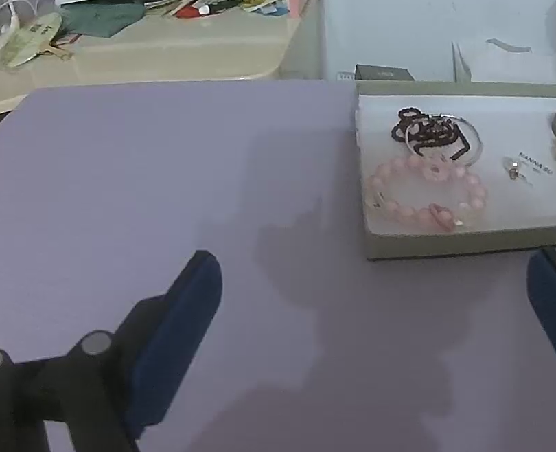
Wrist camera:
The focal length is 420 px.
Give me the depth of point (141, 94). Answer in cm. 44.9 cm
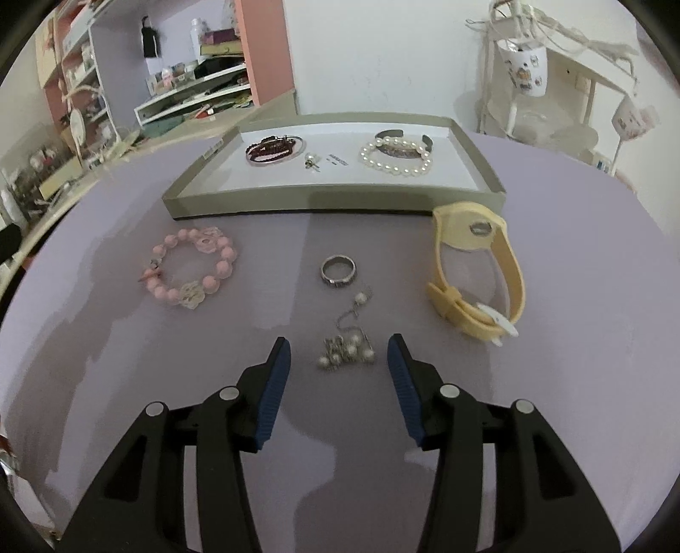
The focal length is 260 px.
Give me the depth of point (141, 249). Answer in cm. 19.6 cm
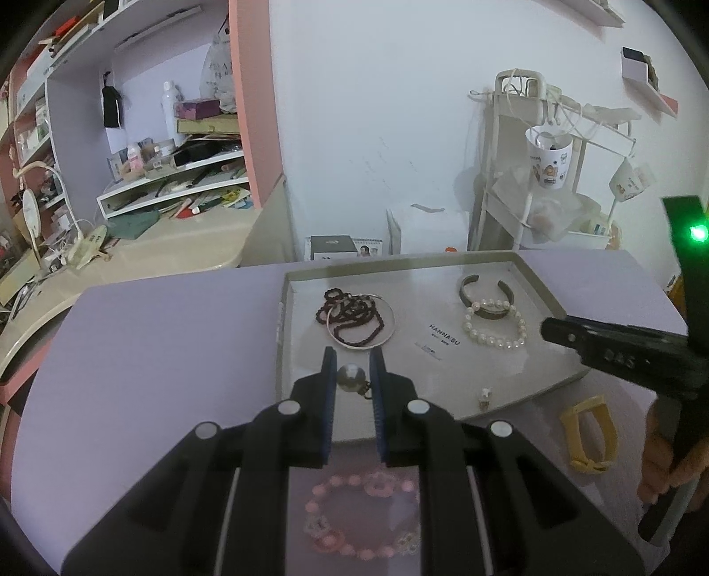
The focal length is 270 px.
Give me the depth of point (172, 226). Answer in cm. 50.1 cm
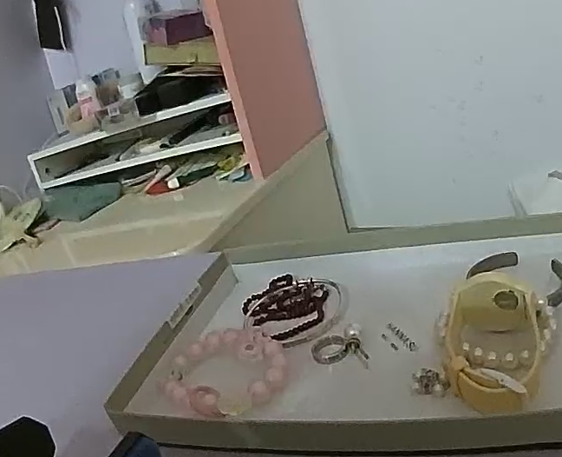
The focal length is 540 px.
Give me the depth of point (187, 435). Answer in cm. 26.6 cm
